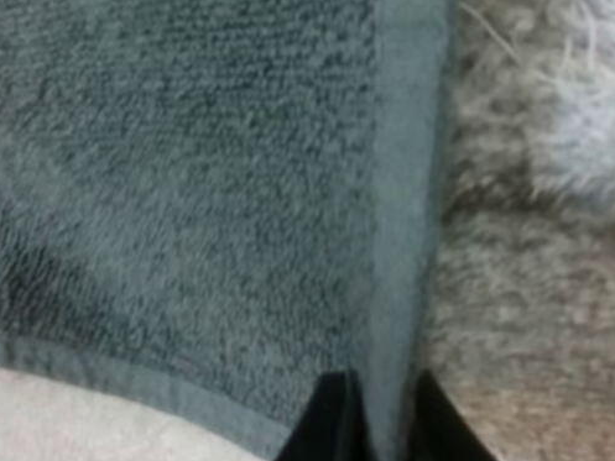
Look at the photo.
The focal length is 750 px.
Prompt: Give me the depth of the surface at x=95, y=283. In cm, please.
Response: It's about 17.9 cm away.

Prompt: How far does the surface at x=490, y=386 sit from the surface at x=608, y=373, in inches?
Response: Just about 0.8 in.

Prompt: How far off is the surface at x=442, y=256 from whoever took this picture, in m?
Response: Its depth is about 0.109 m.

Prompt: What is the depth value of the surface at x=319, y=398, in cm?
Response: Roughly 8.7 cm.

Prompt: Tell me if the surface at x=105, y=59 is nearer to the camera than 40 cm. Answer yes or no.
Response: Yes.

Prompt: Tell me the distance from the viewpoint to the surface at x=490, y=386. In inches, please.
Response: Maybe 4.9 in.

